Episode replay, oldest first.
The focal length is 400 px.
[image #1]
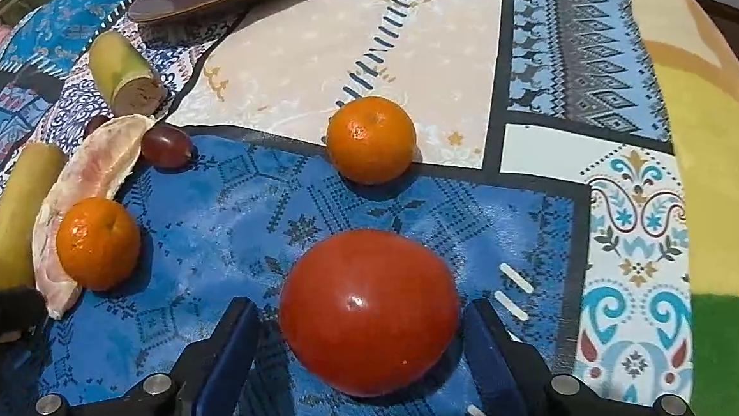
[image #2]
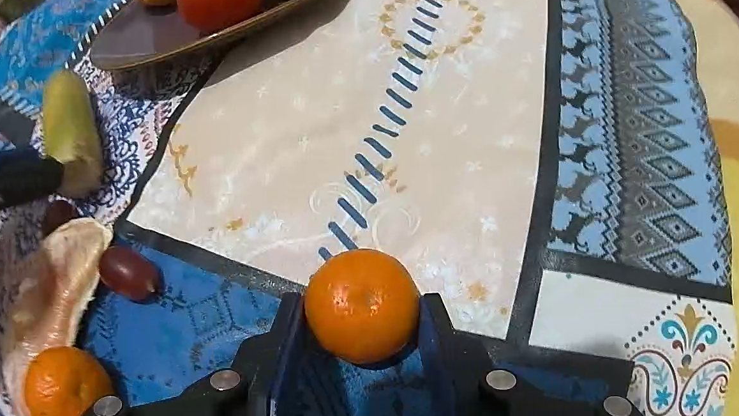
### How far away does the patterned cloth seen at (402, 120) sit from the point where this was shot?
158 mm

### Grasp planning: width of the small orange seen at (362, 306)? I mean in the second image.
33 mm

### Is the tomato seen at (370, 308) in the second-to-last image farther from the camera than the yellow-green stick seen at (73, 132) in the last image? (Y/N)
N

